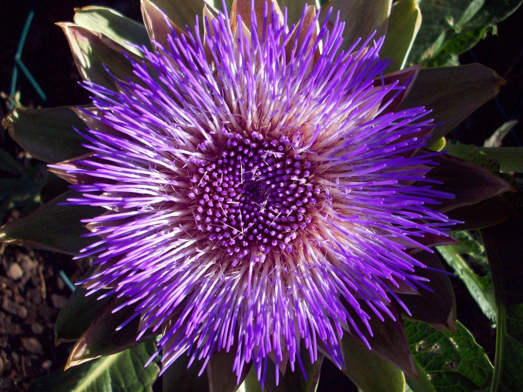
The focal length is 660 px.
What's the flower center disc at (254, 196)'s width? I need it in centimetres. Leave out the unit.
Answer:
4
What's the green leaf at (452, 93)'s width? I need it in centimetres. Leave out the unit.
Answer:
3
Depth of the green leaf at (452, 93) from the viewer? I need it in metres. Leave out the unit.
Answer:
0.21
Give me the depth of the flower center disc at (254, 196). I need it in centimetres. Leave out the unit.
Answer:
22
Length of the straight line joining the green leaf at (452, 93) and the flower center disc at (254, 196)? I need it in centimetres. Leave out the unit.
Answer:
7
